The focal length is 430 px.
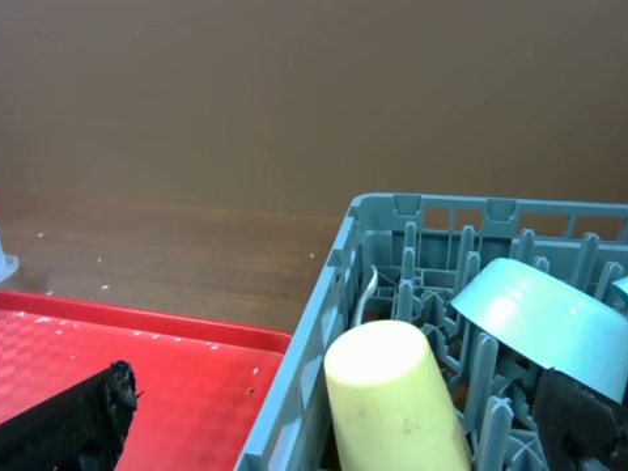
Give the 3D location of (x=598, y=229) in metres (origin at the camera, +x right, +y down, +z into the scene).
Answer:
(0.293, -0.006, 0.420)

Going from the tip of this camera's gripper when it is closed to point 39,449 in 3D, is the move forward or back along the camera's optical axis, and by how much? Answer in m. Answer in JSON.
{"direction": "back", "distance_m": 0.027}

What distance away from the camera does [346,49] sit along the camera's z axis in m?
0.559

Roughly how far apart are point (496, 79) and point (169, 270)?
18.70 inches

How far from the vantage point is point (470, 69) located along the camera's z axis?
52.6 cm

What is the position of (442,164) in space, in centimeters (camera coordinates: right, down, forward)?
(18.2, -10.0, 58.7)

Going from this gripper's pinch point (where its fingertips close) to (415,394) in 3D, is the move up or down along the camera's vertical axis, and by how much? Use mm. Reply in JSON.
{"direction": "down", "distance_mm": 43}

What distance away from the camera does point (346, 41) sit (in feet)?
1.820

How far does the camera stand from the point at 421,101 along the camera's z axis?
0.559m

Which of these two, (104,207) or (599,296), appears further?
(104,207)

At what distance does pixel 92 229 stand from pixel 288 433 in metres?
0.552

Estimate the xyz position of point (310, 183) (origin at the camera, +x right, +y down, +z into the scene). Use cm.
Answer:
(-0.4, -8.0, 65.8)

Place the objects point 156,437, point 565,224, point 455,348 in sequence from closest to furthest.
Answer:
point 156,437, point 455,348, point 565,224

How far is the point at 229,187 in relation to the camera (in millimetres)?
701

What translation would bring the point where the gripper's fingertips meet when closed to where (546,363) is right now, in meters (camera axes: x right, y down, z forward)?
(0.124, 0.036, 0.133)

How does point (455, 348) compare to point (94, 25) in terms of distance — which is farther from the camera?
point (94, 25)

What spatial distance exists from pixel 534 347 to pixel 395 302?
187mm

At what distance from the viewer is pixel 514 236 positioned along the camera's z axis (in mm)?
429

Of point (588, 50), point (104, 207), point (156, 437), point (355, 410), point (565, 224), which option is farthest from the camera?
point (104, 207)

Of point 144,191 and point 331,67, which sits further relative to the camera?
point 144,191

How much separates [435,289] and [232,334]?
0.208 m

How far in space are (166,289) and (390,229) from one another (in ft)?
0.863

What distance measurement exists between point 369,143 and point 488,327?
0.402 m

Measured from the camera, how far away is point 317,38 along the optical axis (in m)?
0.564

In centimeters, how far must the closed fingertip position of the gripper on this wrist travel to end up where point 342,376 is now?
12.7

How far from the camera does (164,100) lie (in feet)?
2.196

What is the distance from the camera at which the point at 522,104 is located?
1.723 ft
